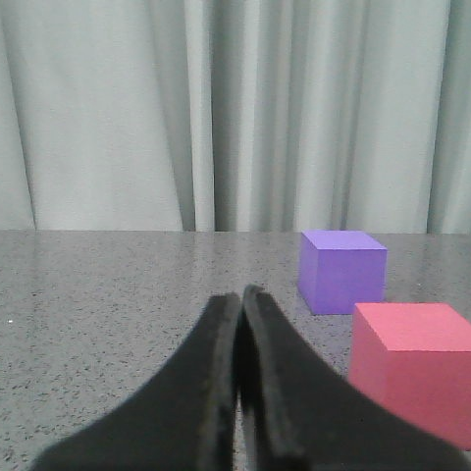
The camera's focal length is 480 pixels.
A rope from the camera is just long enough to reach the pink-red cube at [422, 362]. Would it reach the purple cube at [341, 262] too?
No

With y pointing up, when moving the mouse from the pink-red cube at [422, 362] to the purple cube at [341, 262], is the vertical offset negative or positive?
Positive

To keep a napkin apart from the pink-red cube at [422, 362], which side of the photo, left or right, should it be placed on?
Left

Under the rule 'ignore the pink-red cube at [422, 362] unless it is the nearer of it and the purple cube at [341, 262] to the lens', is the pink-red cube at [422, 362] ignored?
No

